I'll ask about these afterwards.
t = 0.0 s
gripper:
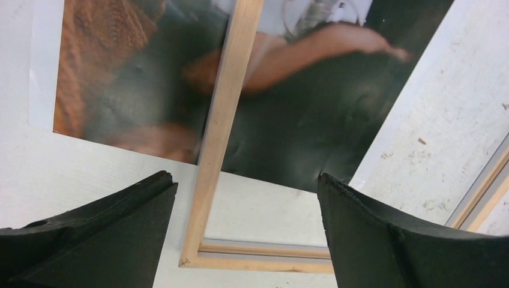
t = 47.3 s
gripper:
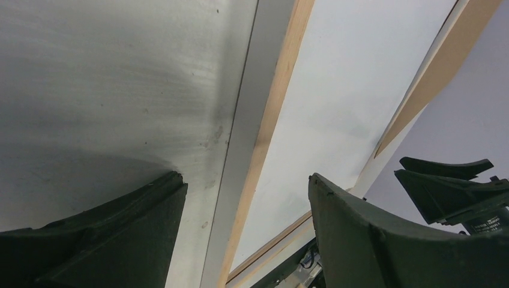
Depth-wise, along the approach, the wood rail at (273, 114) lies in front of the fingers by 2.5 centimeters.
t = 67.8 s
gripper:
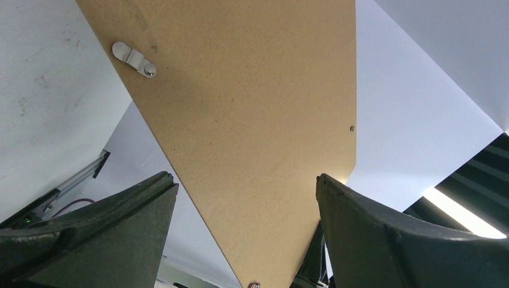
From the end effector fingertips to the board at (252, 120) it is 6.6 centimeters.
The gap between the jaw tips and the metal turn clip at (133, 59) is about 8.2 centimeters.
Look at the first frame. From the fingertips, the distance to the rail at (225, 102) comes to 7.2 centimeters.
